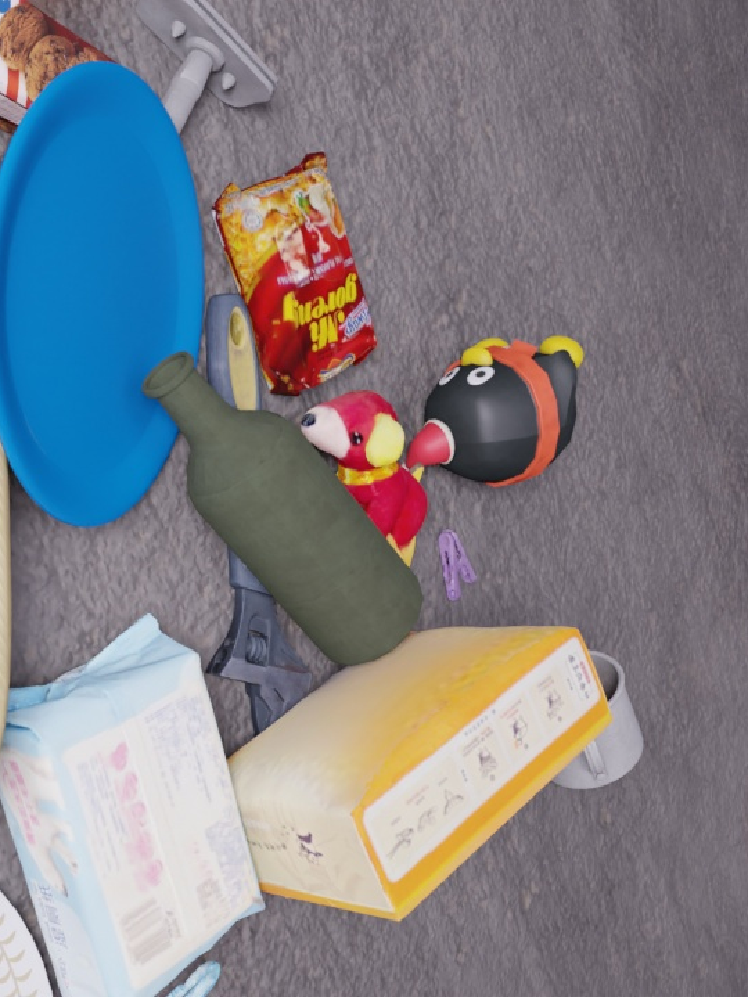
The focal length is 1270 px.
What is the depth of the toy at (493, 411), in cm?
86.5
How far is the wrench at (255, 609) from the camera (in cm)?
74.9
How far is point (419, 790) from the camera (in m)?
0.678
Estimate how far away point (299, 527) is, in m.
0.665
